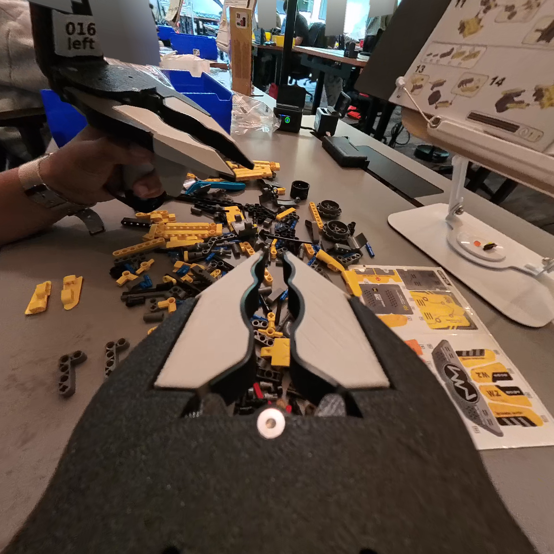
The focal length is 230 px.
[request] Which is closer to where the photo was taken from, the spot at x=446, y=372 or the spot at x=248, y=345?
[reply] the spot at x=248, y=345
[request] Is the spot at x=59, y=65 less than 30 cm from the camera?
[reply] yes
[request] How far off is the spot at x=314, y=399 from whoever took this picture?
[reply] 7.3 cm
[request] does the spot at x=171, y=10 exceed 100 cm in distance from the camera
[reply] yes
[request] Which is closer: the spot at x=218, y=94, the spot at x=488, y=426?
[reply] the spot at x=488, y=426
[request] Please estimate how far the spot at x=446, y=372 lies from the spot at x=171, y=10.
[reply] 262.8 cm
